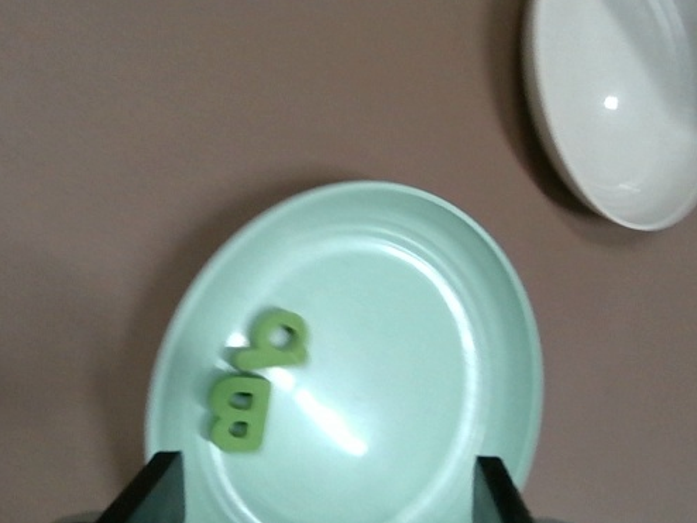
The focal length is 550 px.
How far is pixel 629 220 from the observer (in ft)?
1.114

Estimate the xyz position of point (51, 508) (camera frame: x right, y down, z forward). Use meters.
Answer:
(-0.108, 0.090, 0.198)

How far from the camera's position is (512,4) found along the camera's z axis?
0.322m

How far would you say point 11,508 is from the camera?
19.2 cm

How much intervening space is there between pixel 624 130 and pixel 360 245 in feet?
0.741

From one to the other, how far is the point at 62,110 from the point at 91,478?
0.138 meters

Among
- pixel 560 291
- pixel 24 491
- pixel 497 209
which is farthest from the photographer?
pixel 560 291

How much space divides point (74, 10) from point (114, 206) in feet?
0.241

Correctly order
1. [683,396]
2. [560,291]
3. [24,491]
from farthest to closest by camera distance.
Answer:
[683,396], [560,291], [24,491]

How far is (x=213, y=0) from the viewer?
23.4cm

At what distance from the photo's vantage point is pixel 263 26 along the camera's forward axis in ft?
0.801

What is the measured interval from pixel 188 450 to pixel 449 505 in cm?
14.2

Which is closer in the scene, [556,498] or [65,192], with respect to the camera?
[65,192]

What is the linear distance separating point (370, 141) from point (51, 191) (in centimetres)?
14.1

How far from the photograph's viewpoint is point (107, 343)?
0.687 ft

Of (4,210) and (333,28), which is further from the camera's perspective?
(333,28)

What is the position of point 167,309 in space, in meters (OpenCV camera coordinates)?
(-0.073, 0.019, 0.221)

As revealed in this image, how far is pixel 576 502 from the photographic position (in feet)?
1.119

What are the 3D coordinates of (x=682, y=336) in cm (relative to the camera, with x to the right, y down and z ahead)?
(25.5, 5.7, 40.5)

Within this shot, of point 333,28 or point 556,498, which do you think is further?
point 556,498

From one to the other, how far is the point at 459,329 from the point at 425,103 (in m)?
0.120

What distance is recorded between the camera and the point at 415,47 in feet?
0.936

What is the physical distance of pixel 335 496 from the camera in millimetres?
251
